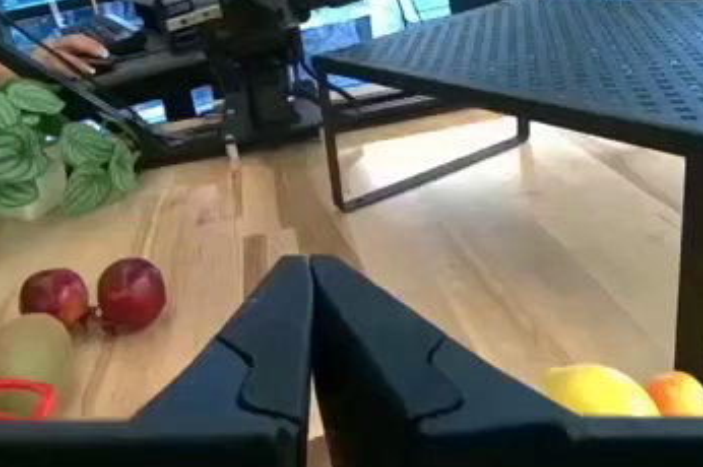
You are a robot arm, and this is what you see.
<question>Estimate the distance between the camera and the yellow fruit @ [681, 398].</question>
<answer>That's 274mm.</answer>
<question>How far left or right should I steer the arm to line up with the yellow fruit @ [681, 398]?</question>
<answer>167mm to the right or so.</answer>
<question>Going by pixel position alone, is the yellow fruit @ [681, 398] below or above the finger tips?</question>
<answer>In the camera image, the yellow fruit @ [681, 398] is below the finger tips.</answer>
